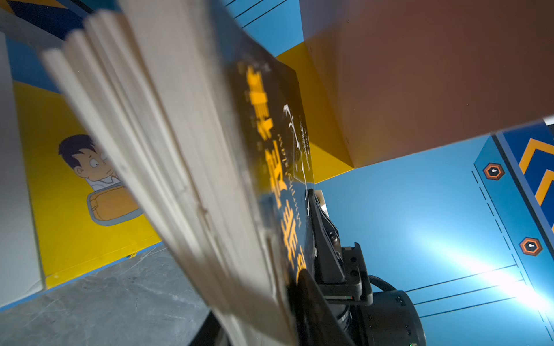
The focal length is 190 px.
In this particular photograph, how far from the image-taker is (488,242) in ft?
1.74

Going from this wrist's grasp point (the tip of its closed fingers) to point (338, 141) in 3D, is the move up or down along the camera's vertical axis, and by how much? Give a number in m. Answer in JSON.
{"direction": "up", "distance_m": 0.090}

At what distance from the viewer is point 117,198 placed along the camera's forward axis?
190 mm

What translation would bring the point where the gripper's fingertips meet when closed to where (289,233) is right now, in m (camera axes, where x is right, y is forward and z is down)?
(0.010, -0.007, -0.024)

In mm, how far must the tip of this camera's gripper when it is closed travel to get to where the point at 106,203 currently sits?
173

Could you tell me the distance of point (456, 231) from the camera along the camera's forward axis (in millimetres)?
547

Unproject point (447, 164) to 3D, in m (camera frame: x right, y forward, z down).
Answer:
(0.512, 0.558, -0.015)

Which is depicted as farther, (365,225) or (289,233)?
(365,225)

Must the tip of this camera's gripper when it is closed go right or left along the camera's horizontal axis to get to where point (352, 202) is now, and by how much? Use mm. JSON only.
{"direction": "right", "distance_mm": 262}

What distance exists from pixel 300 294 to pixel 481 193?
0.73 meters

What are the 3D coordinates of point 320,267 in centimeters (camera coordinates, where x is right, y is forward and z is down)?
(4.7, 18.1, 8.5)

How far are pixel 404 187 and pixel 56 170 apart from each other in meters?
0.72

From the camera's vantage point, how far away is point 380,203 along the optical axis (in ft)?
1.96

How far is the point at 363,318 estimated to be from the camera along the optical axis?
0.22 m

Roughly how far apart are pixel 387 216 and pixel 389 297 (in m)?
0.42

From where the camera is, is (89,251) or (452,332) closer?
(89,251)

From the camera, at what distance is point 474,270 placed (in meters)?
0.53

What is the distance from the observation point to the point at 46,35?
1.106 feet

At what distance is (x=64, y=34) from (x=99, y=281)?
0.42 m

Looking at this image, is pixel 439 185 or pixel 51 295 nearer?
pixel 51 295

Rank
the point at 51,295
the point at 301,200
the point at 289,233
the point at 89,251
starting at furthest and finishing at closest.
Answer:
the point at 51,295 > the point at 89,251 > the point at 301,200 > the point at 289,233

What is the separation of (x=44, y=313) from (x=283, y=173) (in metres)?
0.34

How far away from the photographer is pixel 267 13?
48.7 centimetres

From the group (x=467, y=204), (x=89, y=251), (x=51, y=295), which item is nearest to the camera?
(x=89, y=251)

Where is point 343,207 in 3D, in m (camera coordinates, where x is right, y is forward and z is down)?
(0.235, 0.625, 0.113)

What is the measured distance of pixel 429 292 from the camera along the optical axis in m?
0.56

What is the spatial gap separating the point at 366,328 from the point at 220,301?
233 mm
